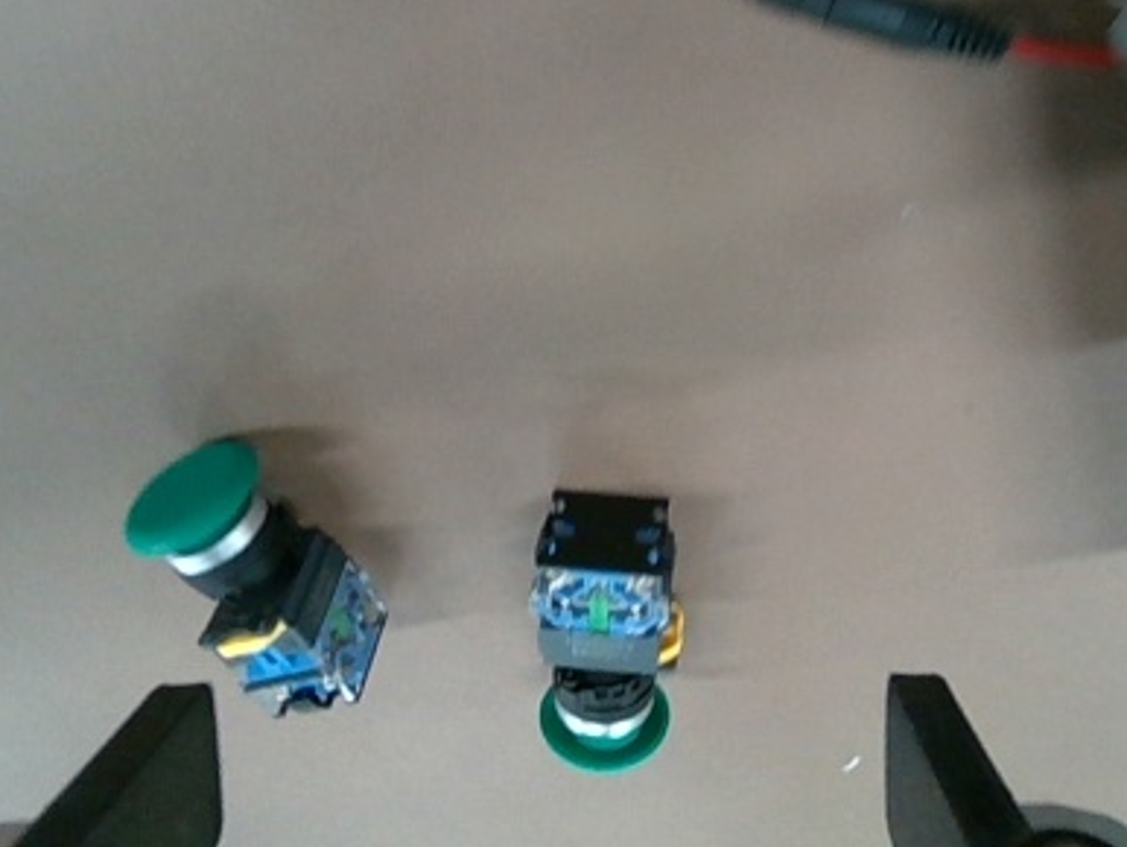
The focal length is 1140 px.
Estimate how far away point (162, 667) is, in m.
0.377
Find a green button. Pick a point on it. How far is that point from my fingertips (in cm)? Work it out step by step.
Where the fingertips would meet: pixel (559, 703), depth ≈ 16.4 cm
Green button: pixel (197, 497), depth ≈ 29.8 cm
Ahead = object depth - fingertip depth = 29.8 - 16.4 = 13.4 cm
Right of the fingertips ≈ -10.4 cm
Down from the fingertips ≈ -0.4 cm
Total distance = sqrt(ahead^2 + right^2 + down^2) = sqrt(13.4^2 + (-10.4)^2 + (-0.4)^2) = 17.0 cm
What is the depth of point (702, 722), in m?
0.365
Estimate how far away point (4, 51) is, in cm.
25.3
